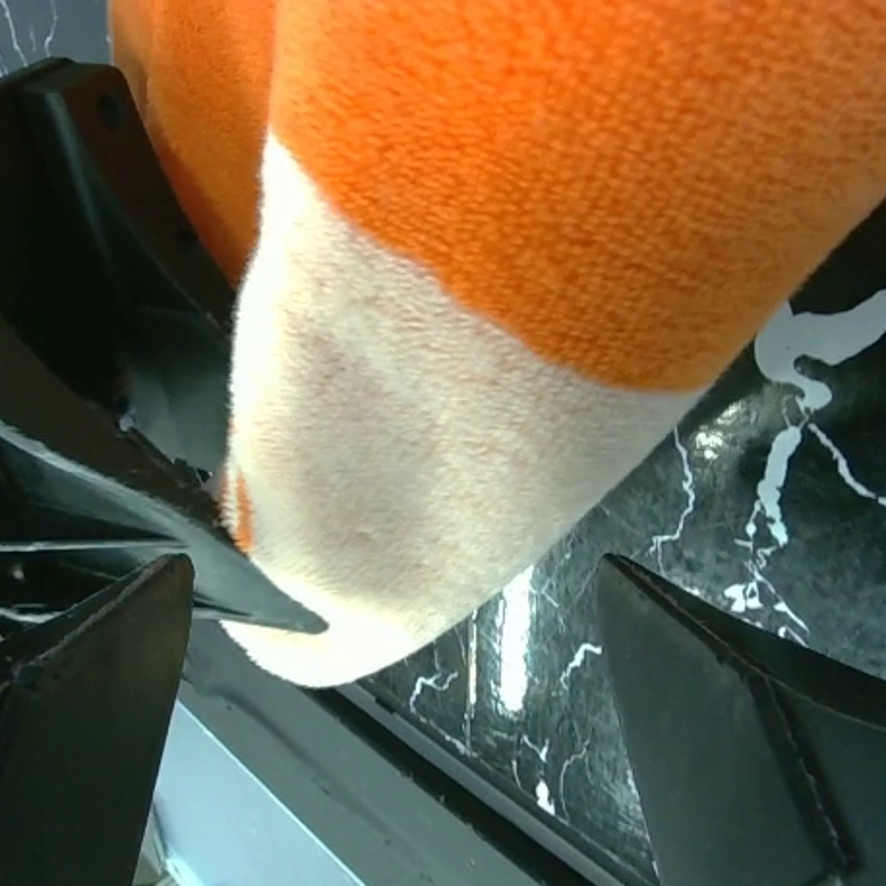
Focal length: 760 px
Q: gap between jaw tips and the orange towel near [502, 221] in cm? Round it. Tell me briefly.
A: About 8 cm.
